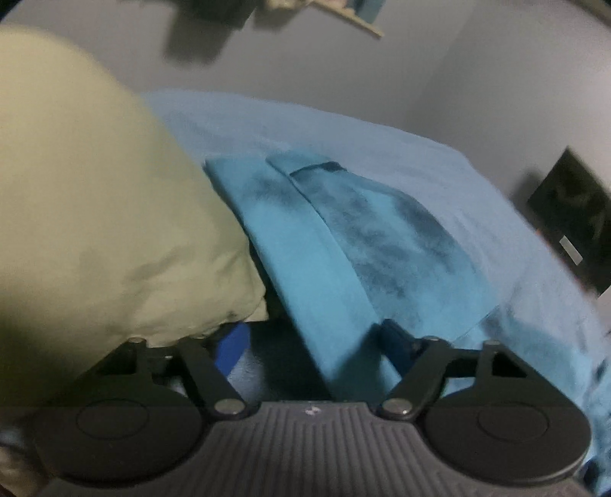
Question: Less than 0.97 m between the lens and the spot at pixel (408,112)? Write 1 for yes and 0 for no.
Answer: 0

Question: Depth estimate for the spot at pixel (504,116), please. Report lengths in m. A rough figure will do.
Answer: About 1.44 m.

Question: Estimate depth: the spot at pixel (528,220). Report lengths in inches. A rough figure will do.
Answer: Estimated at 55 in.

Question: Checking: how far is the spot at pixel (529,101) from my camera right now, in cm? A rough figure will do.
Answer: Estimated at 127 cm.

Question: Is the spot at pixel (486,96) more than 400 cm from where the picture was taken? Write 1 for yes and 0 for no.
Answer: 0

